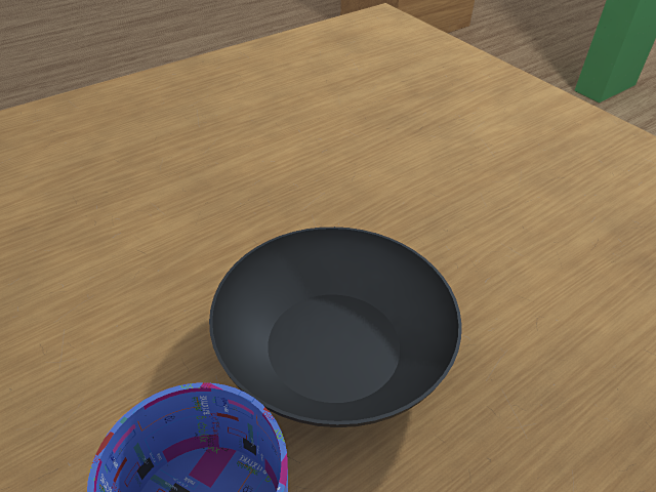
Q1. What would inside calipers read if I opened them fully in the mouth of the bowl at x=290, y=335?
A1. roughly 14.1 cm

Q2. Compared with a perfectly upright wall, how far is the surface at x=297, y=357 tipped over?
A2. roughly 90 degrees

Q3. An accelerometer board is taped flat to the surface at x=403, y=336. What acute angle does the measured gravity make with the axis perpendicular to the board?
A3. roughly 33 degrees

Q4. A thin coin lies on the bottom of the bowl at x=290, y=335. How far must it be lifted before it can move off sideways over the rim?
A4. roughly 3.3 cm

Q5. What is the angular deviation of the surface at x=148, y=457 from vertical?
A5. roughly 4 degrees

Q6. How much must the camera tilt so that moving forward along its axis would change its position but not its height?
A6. roughly 44 degrees

